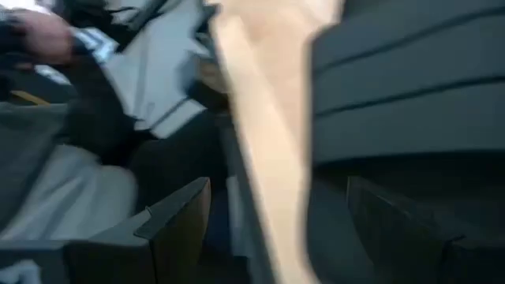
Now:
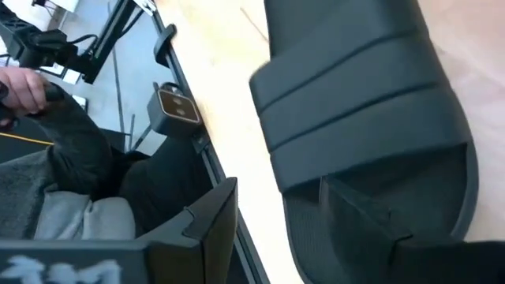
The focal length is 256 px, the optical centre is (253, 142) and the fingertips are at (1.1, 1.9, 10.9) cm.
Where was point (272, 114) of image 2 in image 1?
[328, 79]
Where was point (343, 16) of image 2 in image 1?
out of view
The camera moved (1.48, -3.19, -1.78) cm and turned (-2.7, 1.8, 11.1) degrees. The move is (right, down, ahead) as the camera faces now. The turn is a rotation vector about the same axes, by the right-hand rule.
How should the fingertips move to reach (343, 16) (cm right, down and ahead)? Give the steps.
In image 1: out of view, so can't triangulate
Estimated depth ~ 12.4 cm
Right of the camera = (x - centre x) * depth / focal length = (343 - 253) * 12.4 / 256 = 4.4 cm
Down from the camera = (y - centre y) * depth / focal length = (16 - 142) * 12.4 / 256 = -6.1 cm
From the fingertips = (right, down, depth) - fingertips = (4.4, -6.1, 12.4) - (1.1, 1.9, 10.9) = (3.3, -8.0, 1.5) cm
Between the fingers? no
